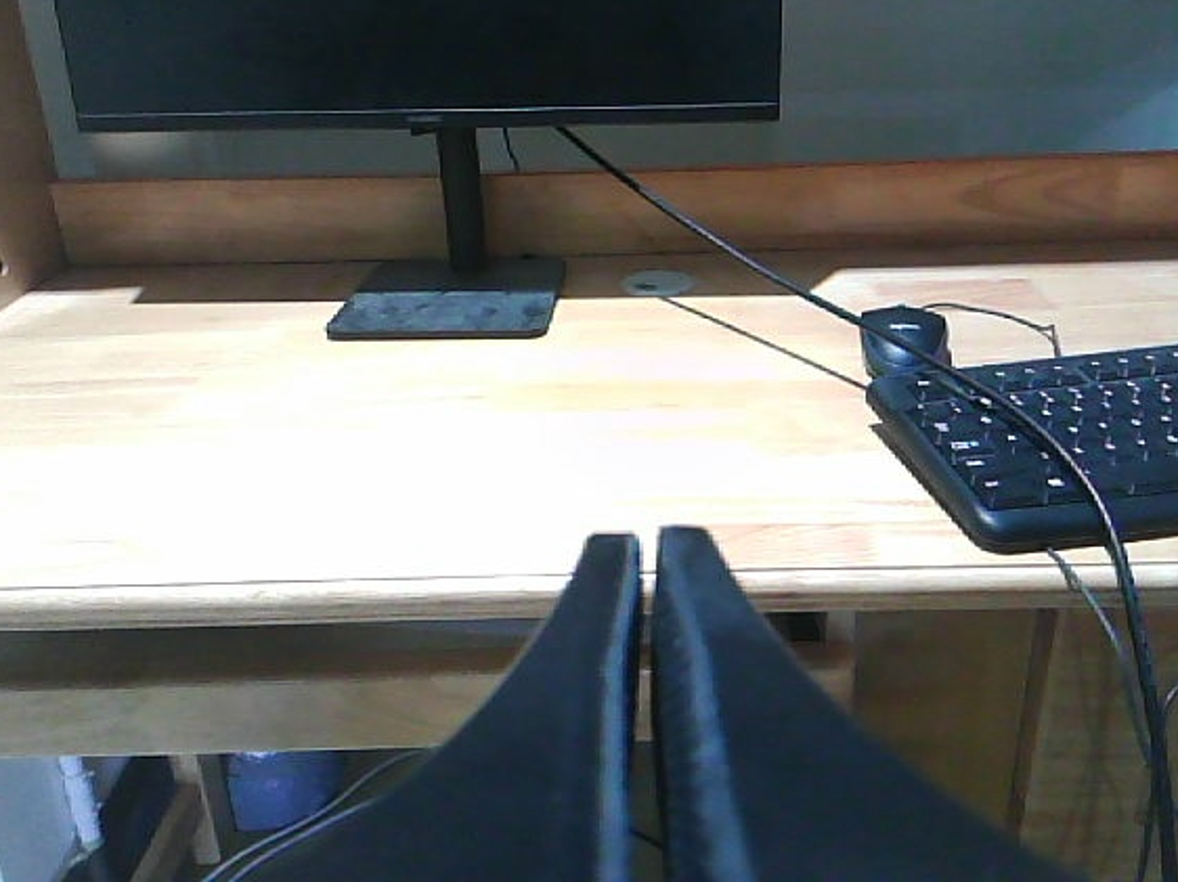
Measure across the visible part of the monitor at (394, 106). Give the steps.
Physical span ≈ 53.2 cm
Endpoints: (76, 106), (776, 106)
Span in pixels = 776 - 76 = 700 px
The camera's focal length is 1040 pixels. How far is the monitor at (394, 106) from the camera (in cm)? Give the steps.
Depth = focal length · physical span / span in pixels = 1040 · 53.2 / 700 = 79.0 cm
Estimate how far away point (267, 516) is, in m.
0.572
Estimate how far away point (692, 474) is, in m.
0.605
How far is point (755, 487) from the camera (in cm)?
59.1
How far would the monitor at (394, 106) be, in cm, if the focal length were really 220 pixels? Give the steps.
Depth = focal length · physical span / span in pixels = 220 · 53.2 / 700 = 16.7 cm
